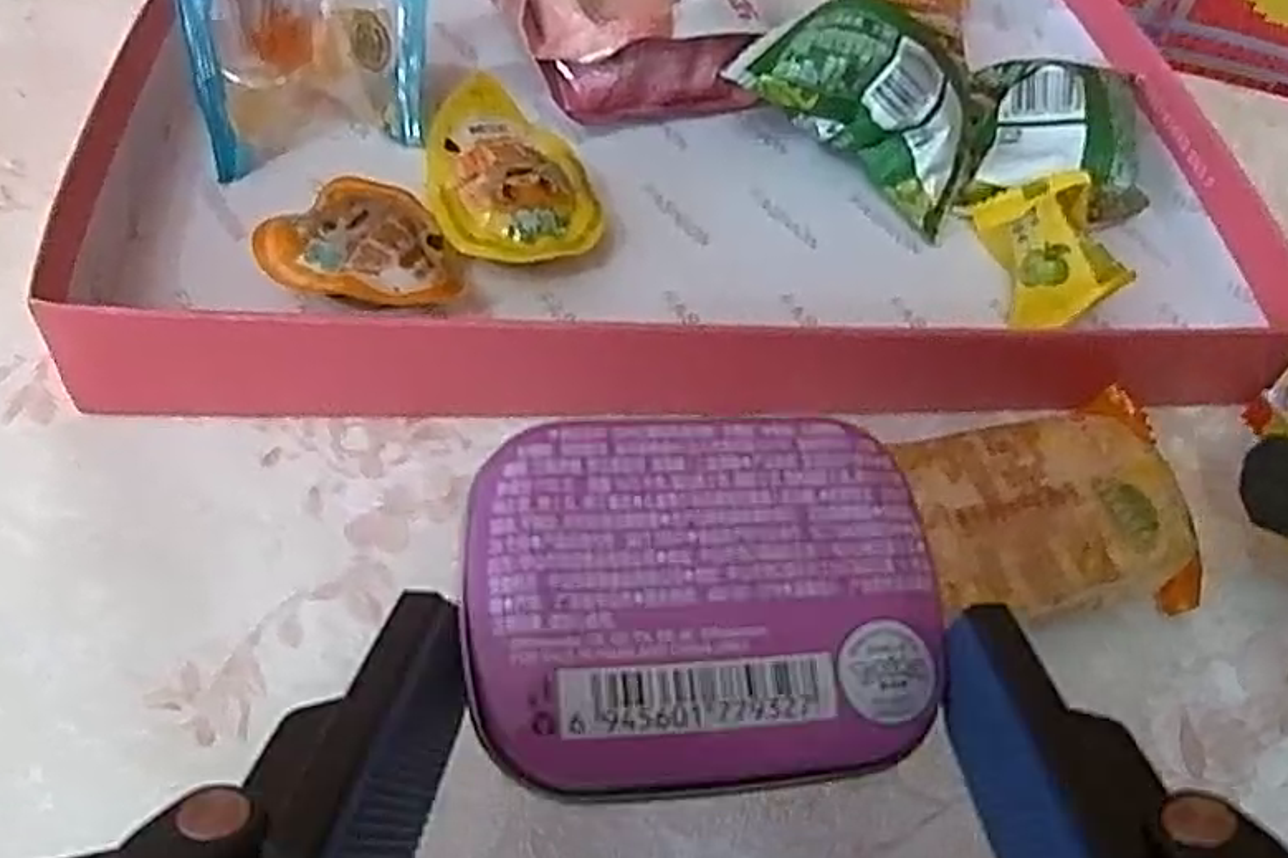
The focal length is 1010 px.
**Question:** Before I do anything, I need to know how wide the purple tin is.
**Answer:** Approx. 2.2 in

**Question:** What is the Euclidean distance between the pink tray near [128, 356] and the purple tin near [688, 602]?
**Answer:** Approx. 4.6 in

**Question:** The purple tin vs the pink tray, which is nearer the lens?
**Answer:** The purple tin

